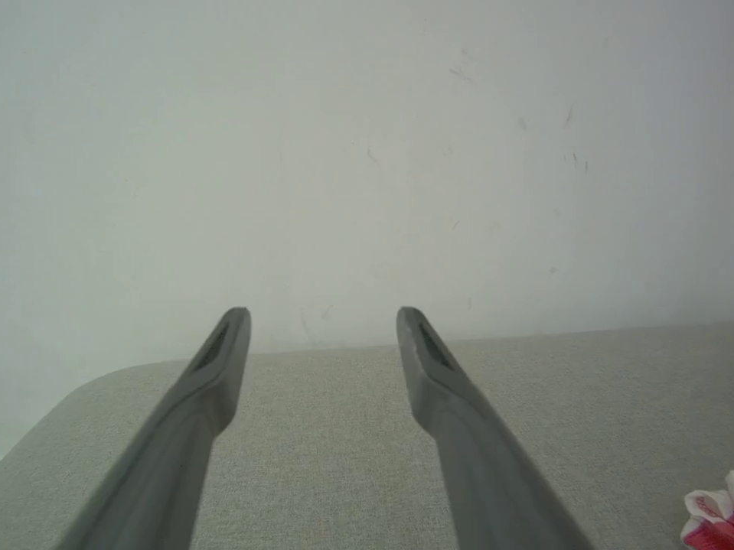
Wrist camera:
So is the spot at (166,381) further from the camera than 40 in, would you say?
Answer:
no
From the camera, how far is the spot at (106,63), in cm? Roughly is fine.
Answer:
The depth of the spot at (106,63) is 42 cm.
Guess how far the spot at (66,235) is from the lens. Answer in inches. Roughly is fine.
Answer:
The camera is separated from the spot at (66,235) by 20 in.
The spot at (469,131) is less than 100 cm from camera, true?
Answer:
yes
